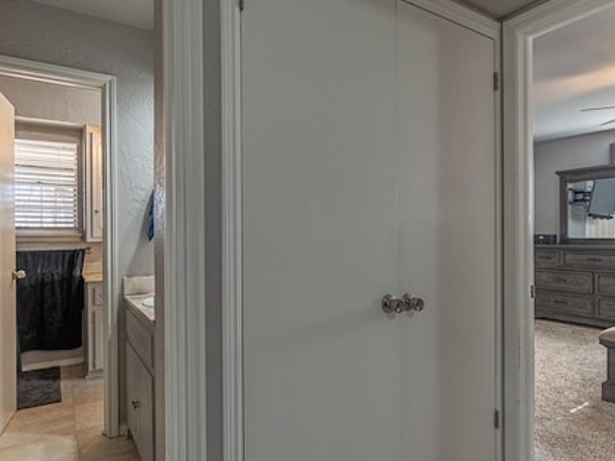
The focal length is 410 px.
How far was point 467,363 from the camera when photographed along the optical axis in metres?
1.76

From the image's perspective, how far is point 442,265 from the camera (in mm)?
1672

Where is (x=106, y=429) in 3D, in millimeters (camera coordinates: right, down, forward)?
(-1151, 1137, 2328)

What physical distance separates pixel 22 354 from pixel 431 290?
3.47 metres

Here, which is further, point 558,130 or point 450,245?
point 558,130

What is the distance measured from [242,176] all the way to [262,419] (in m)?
0.73

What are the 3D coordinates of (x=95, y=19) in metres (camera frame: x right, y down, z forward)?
(-1.18, -1.18, 2.27)

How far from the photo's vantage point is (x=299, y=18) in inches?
50.5

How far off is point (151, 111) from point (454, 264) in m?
1.92

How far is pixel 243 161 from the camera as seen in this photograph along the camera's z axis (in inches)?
46.9

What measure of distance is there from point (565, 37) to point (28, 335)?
455cm

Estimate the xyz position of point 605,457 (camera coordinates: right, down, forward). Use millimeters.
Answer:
(1565, 1192, 2151)

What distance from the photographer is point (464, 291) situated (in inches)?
69.0

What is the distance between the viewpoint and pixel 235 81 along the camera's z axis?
1172 mm

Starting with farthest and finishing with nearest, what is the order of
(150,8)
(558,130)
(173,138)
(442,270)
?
(558,130) > (150,8) > (442,270) > (173,138)

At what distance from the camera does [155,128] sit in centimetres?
141

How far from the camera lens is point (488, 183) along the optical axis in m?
1.85

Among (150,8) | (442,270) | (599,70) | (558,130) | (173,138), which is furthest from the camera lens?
(558,130)

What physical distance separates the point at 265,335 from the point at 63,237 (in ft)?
10.5

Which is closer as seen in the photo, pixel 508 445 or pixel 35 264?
pixel 508 445

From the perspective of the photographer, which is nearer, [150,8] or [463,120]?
[463,120]

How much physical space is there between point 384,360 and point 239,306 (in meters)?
0.61

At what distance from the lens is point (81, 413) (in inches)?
104
